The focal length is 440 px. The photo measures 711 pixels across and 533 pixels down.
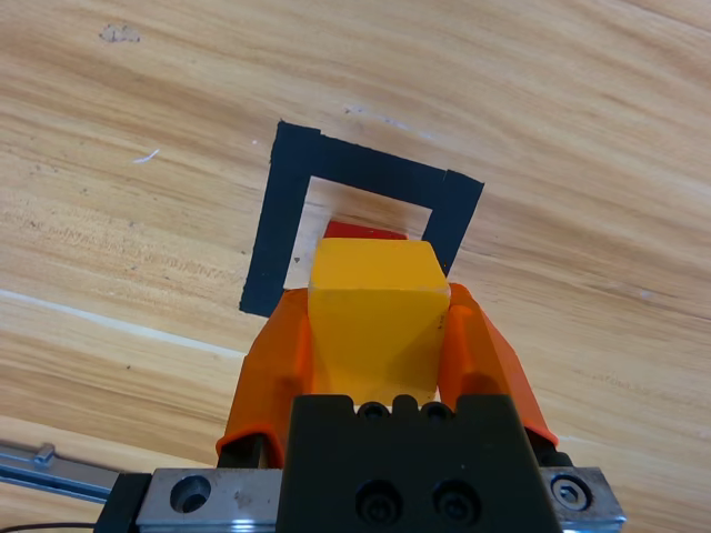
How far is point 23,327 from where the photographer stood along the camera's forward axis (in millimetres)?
248

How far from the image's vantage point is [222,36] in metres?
0.190

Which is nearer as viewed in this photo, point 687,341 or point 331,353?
point 331,353

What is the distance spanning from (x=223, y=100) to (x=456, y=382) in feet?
0.539

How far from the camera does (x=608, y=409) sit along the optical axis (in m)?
0.261

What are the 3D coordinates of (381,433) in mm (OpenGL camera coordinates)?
(5, -27, -74)

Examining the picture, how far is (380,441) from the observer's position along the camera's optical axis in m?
0.073

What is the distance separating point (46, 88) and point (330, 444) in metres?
0.221

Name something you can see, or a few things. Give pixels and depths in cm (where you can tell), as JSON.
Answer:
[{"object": "yellow cube", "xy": [377, 317], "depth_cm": 12.5}, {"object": "red cube", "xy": [366, 232]}]

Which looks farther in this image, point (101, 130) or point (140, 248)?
point (140, 248)

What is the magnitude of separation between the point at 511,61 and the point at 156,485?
0.203 metres

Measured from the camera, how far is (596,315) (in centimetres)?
23.7

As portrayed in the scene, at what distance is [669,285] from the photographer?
229 mm

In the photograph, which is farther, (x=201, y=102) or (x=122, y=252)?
(x=122, y=252)

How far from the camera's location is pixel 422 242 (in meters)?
0.147

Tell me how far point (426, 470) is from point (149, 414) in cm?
25.2

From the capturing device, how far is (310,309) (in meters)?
0.123

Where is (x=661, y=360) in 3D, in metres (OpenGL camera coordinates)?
(0.176, -0.048, -0.247)
